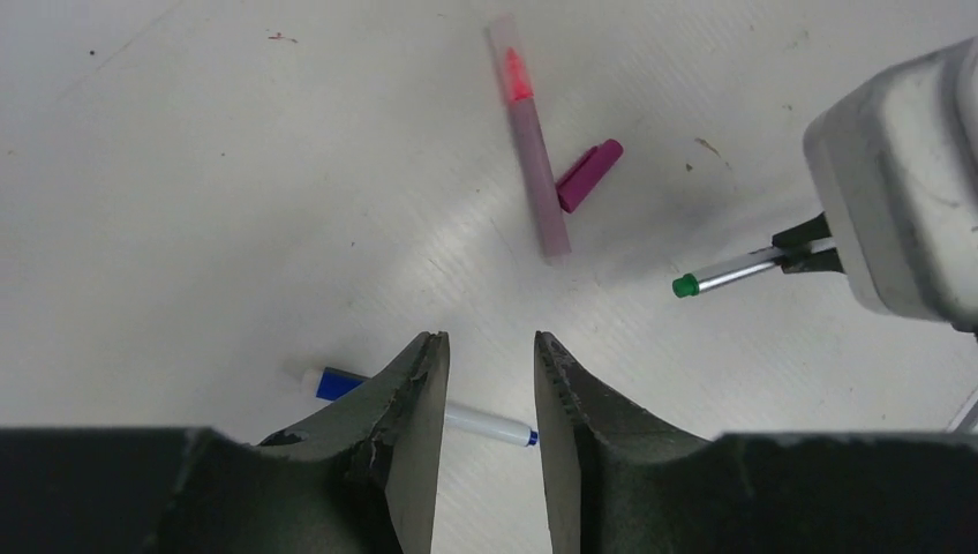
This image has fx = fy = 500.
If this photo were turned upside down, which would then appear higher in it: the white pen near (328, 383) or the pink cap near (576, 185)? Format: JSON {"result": "the white pen"}
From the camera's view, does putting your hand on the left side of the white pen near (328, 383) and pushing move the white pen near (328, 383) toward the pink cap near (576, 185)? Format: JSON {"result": "yes"}
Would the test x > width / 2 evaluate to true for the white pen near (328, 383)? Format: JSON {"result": "no"}
